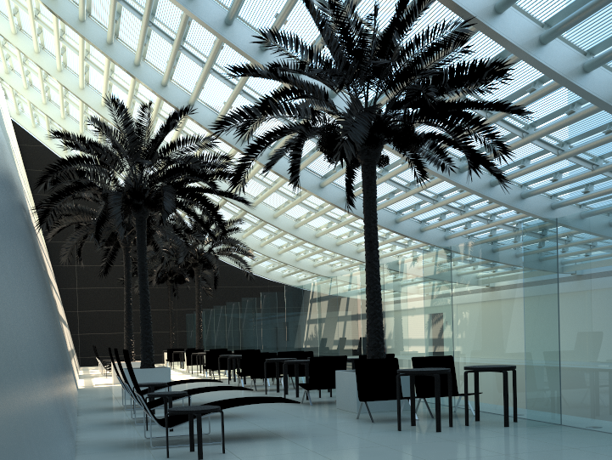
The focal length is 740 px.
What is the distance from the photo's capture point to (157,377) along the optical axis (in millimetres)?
16072

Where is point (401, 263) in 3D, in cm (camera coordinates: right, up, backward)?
(181, -63, -1406)

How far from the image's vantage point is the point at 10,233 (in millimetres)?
7677

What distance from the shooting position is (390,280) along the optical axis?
1457 cm

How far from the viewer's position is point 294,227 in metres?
30.7

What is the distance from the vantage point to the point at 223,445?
7754mm

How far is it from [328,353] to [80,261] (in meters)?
9.95

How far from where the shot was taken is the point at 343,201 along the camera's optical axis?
24.9 metres

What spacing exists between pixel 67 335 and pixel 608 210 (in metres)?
22.4

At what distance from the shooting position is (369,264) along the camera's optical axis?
40.5ft

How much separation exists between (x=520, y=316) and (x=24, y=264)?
6475 millimetres

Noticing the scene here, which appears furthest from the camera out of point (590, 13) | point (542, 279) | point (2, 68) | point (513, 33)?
point (2, 68)

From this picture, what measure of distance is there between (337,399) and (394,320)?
2623 mm

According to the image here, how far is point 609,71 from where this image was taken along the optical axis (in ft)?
44.6

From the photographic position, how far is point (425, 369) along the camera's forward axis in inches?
367

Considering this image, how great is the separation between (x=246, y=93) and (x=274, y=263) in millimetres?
19226

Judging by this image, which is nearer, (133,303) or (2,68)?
(2,68)

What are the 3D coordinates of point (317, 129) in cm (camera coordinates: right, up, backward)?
(19, 154, -1213)

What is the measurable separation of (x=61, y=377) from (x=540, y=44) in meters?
9.51

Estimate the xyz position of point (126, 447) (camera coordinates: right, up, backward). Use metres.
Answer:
(-2.11, -2.53, -8.44)

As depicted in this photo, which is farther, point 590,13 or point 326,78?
point 326,78

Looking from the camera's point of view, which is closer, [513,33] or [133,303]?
[513,33]

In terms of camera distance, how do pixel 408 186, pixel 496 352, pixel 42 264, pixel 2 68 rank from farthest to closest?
pixel 2 68 > pixel 408 186 > pixel 42 264 > pixel 496 352
